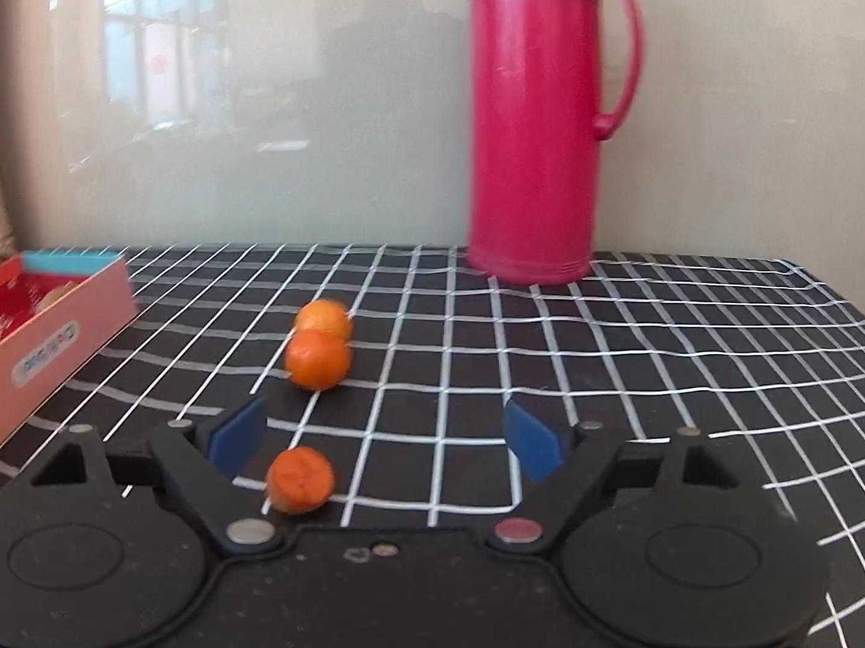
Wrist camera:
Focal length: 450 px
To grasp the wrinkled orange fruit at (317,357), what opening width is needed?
3.8 centimeters
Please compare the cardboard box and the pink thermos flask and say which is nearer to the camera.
The cardboard box
